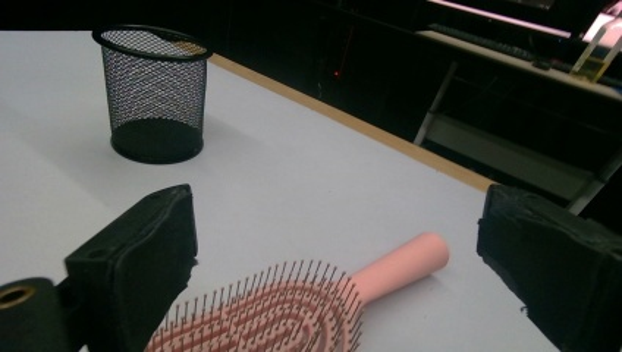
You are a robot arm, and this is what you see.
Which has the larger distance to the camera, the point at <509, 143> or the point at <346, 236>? point at <509, 143>
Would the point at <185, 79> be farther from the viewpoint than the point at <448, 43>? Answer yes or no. No.
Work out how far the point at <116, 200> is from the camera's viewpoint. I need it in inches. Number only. 9.5
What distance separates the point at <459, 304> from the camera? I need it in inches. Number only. 9.1
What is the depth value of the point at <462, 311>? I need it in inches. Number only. 8.9
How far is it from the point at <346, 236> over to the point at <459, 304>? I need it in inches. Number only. 3.8
